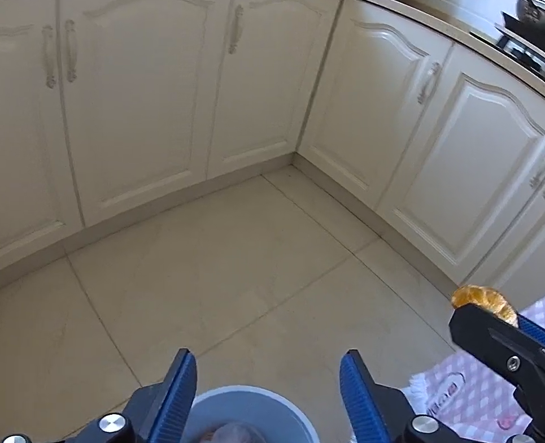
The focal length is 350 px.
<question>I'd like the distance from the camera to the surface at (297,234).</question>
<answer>The surface at (297,234) sits about 1.149 m away.</answer>
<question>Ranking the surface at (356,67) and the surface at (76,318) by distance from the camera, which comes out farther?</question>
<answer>The farther one is the surface at (356,67).</answer>
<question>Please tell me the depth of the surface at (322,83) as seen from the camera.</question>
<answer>Approximately 1.173 m.</answer>
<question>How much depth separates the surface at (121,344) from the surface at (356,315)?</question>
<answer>0.213 m, approximately.</answer>
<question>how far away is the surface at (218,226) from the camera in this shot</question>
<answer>I'd estimate 1.100 m.</answer>
